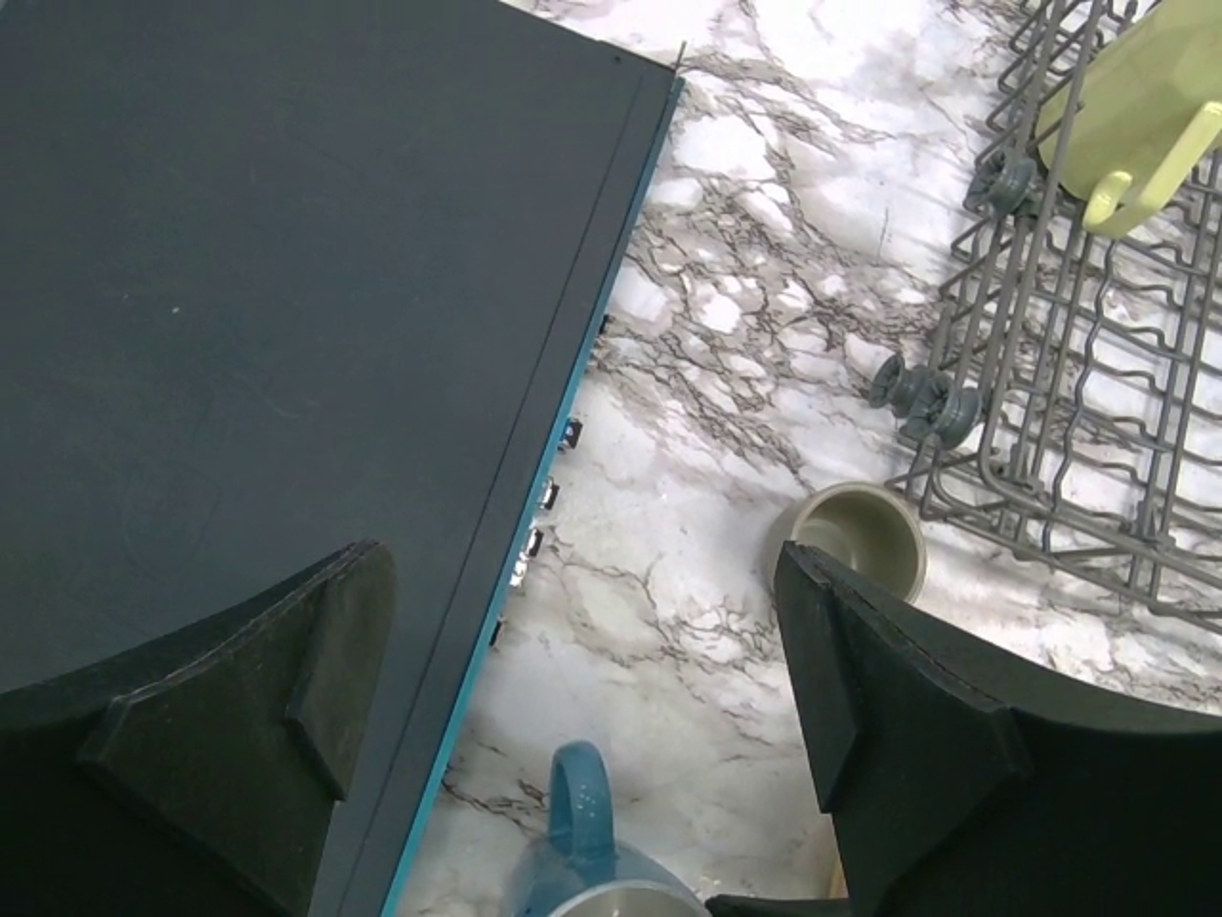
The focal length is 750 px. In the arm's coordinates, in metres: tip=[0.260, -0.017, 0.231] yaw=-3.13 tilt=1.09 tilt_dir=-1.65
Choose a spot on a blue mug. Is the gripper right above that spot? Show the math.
Blue mug: pixel (575, 874)
Going straight down, the gripper lands at: (521, 597)
Offset right in the image ≈ 0.015 m
Offset up in the image ≈ -0.096 m
Image right, in the arm's axes = (cos(yaw), sin(yaw)) = (cos(-3.13), sin(-3.13)) = (-1.000, -0.012)
Image up, in the arm's axes = (-sin(yaw), cos(yaw)) = (0.012, -1.000)
Move = offset right · image right + offset up · image up = 0.015 · (-1.000, -0.012) + (-0.096) · (0.012, -1.000) = (-0.016, 0.096) m
Goal = tip + move = (0.260, -0.017) + (-0.016, 0.096) = (0.244, 0.079) m
Length of the move = √((-0.016)² + 0.096²) = 0.097 m
Lined up (within 0.02 m)? 0.097 ≥ 0.02, so no
